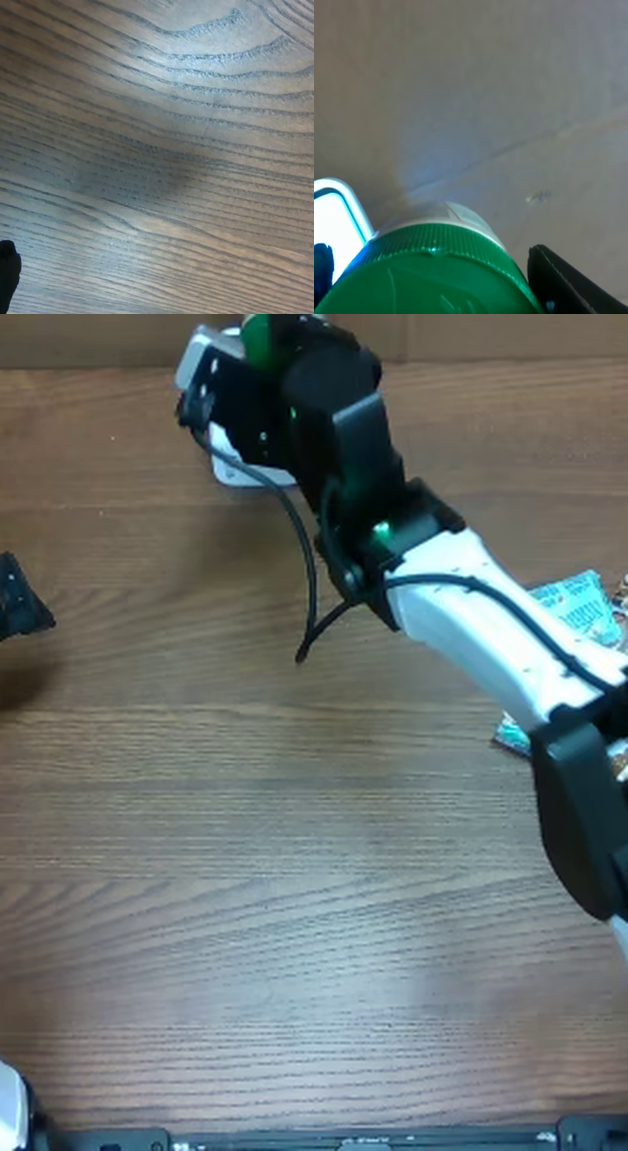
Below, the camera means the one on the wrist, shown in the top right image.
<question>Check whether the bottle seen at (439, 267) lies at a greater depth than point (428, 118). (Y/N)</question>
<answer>N.</answer>
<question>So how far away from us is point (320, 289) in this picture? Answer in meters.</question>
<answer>Approximately 0.076 meters.</answer>
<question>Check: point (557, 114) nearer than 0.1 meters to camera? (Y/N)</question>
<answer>N.</answer>
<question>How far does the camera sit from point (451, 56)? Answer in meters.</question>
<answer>Somewhere near 0.228 meters.</answer>
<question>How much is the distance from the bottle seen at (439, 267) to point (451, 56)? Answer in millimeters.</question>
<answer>Somewhere around 192 millimeters.</answer>
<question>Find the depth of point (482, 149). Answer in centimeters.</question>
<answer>Point (482, 149) sits about 23.7 centimeters away.</answer>
